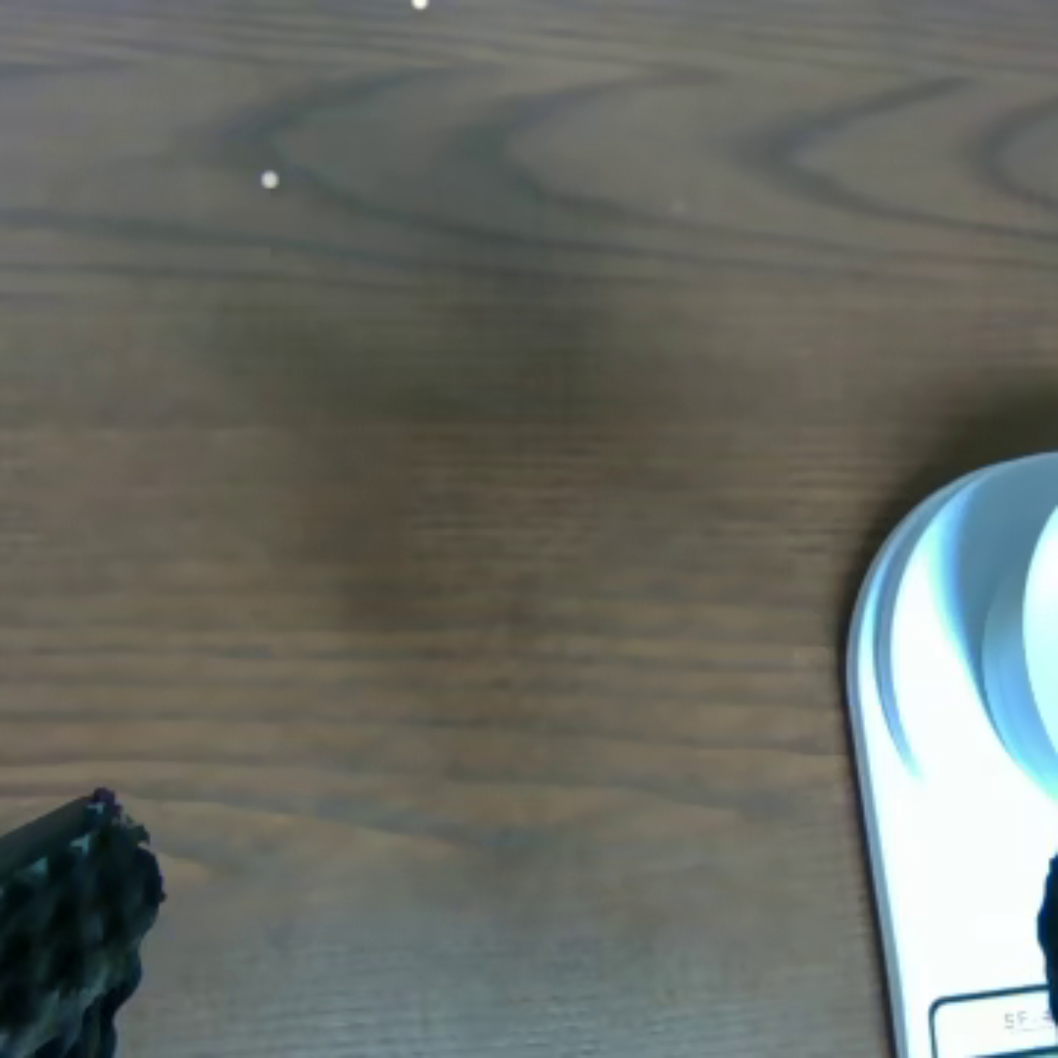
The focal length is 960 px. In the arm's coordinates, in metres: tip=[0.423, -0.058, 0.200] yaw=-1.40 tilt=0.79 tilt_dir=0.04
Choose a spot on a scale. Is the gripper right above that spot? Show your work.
Scale: at (962, 818)
Going straight down, the gripper lands at: (513, 860)
Error right in the picture ~ 0.131 m
Error up in the picture ~ 0.012 m
Picture right, in the arm's axes = (cos(yaw), sin(yaw)) = (cos(-1.40), sin(-1.40)) = (0.170, -0.985)
Picture up, in the arm's axes = (-sin(yaw), cos(yaw)) = (0.985, 0.170)
Move = error right * picture right + error up * picture up = 0.131 * (0.170, -0.985) + 0.012 * (0.985, 0.170) = (0.034, -0.127) m
Goal = tip + move = (0.423, -0.058) + (0.034, -0.127) = (0.457, -0.185) m
Distance to move = sqrt(0.034**2 + (-0.127)**2) = 0.131 m
Lined up (within 0.02 m)? 0.131 >= 0.02, so no
